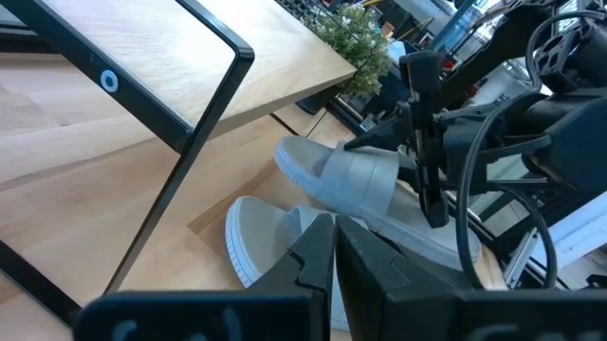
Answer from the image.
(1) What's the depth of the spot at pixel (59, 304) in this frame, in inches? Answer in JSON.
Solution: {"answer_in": 7.0}
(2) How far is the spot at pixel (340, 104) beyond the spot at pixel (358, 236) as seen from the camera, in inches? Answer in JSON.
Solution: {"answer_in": 27.3}
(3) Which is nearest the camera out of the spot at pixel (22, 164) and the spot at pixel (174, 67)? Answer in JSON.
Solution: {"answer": "spot at pixel (174, 67)"}
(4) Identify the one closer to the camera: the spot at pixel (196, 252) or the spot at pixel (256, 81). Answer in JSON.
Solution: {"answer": "spot at pixel (256, 81)"}
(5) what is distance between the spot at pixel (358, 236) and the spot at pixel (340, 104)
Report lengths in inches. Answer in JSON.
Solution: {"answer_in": 28.4}
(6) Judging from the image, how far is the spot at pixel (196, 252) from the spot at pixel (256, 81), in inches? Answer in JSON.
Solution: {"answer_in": 6.0}
